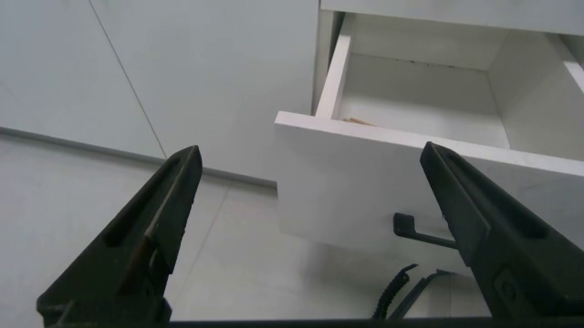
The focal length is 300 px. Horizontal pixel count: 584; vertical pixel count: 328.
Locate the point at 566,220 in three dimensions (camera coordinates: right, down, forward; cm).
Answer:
(25.7, 5.1, 28.1)

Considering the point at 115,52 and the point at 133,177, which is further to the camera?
the point at 133,177

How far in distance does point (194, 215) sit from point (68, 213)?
1.164ft

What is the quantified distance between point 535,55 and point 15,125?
4.102 ft

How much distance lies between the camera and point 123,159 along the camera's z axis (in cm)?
96.8

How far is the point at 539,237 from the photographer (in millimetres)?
81

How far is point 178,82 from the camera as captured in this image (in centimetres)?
60.5

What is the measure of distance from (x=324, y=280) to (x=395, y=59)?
1.753 feet

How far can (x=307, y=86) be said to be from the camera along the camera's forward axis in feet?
1.771

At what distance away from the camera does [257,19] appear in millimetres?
468

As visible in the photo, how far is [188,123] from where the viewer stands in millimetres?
694

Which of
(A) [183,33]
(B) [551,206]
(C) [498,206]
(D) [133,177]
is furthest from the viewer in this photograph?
(D) [133,177]

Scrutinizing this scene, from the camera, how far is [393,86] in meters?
0.613

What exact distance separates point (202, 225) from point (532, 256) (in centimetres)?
82.5

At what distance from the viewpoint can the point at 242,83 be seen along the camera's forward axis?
0.569m

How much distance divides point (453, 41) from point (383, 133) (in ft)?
1.590

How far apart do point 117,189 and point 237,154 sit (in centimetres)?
42.9

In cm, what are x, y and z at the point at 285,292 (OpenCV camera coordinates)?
(-1.0, 29.8, 70.7)

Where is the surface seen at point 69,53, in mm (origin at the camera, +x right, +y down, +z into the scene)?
(-443, -227, 617)

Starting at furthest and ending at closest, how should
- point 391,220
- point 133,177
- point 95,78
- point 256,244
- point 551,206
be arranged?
point 133,177 → point 256,244 → point 95,78 → point 391,220 → point 551,206

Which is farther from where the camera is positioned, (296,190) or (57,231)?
(57,231)

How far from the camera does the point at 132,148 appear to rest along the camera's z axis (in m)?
0.830

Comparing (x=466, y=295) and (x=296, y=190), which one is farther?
(x=466, y=295)
